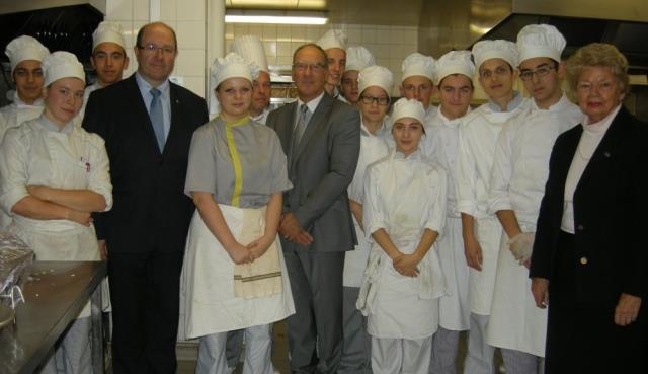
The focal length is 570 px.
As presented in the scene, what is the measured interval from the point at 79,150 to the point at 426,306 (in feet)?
5.04

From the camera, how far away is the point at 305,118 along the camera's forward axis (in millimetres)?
2607

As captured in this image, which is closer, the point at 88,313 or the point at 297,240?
the point at 88,313

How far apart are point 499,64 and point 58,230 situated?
1.89 m

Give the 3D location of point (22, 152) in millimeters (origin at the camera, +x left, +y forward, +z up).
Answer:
(1106, 2084, 126)

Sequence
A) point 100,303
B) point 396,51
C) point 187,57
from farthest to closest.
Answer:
1. point 396,51
2. point 187,57
3. point 100,303

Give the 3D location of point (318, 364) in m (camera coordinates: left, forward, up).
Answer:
(0.03, 2.59, -0.81)

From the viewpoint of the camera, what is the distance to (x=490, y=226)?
2340mm

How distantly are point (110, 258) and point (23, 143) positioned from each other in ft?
1.94

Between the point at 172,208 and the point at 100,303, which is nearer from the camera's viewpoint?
the point at 100,303

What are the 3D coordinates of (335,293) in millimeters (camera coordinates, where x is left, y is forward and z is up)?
(-52, 2557, -479)

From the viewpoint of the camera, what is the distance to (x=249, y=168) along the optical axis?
7.23 feet

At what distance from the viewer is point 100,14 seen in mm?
3254

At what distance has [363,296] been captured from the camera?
250 cm

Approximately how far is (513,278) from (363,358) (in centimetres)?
90

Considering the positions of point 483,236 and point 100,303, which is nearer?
point 100,303

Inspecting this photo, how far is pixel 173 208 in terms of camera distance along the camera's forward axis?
2.43 m

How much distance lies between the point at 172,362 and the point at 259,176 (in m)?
0.97

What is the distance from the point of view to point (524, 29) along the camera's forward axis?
2.20 meters

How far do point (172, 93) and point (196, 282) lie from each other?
0.87 m

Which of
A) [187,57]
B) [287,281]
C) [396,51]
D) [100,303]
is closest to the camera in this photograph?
[100,303]

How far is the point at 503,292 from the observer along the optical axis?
217cm

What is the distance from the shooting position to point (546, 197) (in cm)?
194
